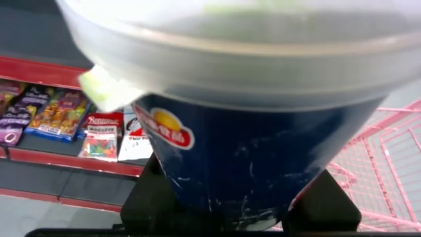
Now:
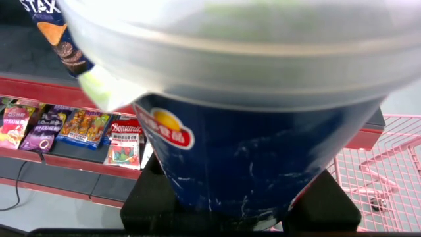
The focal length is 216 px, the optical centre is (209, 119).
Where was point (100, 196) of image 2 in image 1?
[71, 197]
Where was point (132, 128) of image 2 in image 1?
[110, 120]
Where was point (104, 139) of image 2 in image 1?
[79, 132]
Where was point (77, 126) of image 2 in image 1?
[50, 119]
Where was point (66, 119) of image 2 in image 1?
[37, 112]
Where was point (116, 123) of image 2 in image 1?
[92, 116]
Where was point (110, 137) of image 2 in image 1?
[85, 130]
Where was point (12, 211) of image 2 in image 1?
out of view
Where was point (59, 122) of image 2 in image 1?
[28, 115]
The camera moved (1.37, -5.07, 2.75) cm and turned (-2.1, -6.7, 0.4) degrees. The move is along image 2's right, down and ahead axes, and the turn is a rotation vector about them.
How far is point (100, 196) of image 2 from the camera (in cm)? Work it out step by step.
Same point in image 1: (71, 197)
Lens distortion: small
With the camera's turn undone = (71, 197) rotated by (2.1, 6.7, -0.4) degrees = (106, 184)
Parallax in y = 184 - 196 = -12 px
Pixels from centre = 184 - 119 = 65 px
Depth = (focal length * move down - pixels from centre * move ahead) / parallax = (216 * (-5.07) - 65 * 2.75) / (-12) = (-1095.12 - 178.75) / (-12) = -1273.87 / (-12) = 106.2 cm
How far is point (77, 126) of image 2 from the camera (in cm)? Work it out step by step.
Same point in image 1: (50, 119)
Lens distortion: small
With the camera's turn undone = (50, 119) rotated by (2.1, 6.7, -0.4) degrees = (86, 112)
Parallax in y = 112 - 126 = -14 px
Pixels from centre = 112 - 119 = -7 px
Depth = (focal length * move down - pixels from centre * move ahead) / parallax = (216 * (-5.07) - (-7) * 2.75) / (-14) = (-1095.12 - (-19.25)) / (-14) = -1075.87 / (-14) = 76.8 cm
